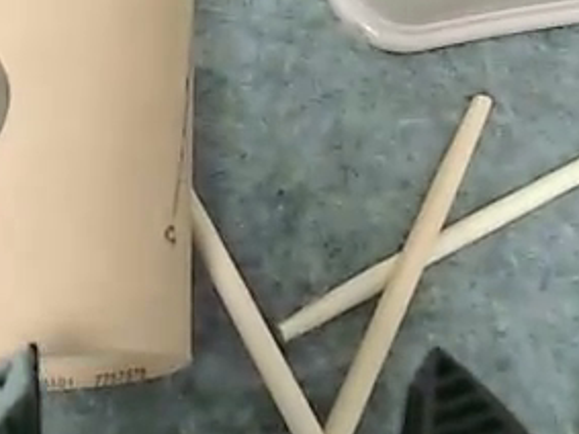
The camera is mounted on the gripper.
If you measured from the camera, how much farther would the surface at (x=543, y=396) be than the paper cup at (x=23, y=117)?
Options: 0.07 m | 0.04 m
0.07 m
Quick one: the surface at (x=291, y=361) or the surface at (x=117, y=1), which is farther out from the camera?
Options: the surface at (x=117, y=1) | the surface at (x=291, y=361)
the surface at (x=291, y=361)
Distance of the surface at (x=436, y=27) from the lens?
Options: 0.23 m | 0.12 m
0.23 m
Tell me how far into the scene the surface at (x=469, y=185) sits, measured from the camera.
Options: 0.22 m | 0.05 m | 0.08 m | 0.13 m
0.22 m
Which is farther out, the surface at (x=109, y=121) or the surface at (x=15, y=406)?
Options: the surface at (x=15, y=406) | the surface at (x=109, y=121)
the surface at (x=109, y=121)
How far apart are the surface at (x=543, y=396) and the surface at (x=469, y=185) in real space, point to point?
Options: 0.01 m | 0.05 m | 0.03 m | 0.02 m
0.05 m
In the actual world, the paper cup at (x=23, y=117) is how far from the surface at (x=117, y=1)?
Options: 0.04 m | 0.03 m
0.03 m
